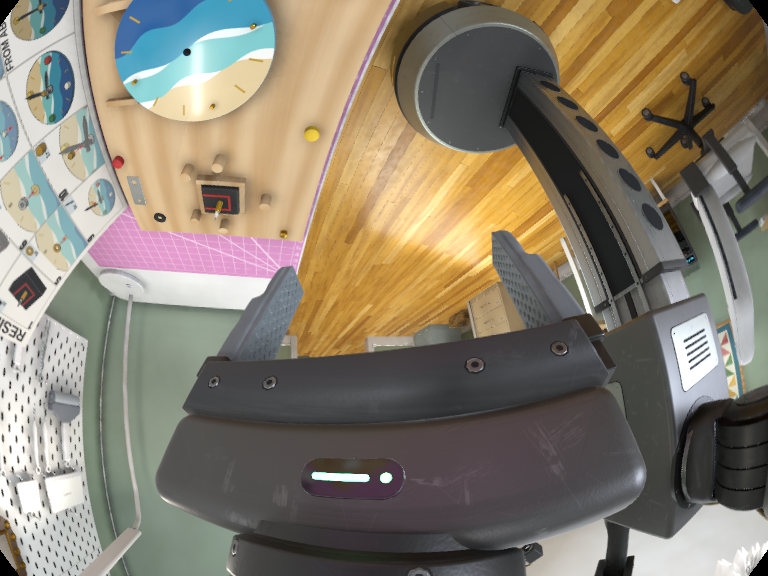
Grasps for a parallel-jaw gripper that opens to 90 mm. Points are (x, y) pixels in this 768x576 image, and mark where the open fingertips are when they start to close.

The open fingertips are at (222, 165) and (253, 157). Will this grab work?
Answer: No

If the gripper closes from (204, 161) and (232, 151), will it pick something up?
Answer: Yes

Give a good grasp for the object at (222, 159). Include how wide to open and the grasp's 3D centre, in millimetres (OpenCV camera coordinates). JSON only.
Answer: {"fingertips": [[207, 155], [232, 164]], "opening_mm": 37, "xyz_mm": [-208, -163, 289]}

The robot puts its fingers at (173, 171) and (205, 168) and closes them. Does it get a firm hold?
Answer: Yes

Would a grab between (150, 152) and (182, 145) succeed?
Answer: No

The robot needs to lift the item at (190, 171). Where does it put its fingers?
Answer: [[177, 164], [199, 174]]

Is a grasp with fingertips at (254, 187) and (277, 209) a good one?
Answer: Yes

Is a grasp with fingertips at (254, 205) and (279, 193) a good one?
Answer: Yes

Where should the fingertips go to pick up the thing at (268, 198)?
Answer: [[254, 197], [278, 200]]

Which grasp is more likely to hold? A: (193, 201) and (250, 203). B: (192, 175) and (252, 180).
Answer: A

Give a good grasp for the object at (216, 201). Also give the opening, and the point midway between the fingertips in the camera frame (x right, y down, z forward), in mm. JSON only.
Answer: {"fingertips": [[194, 194], [246, 204]], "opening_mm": 82, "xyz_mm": [-232, -126, 338]}

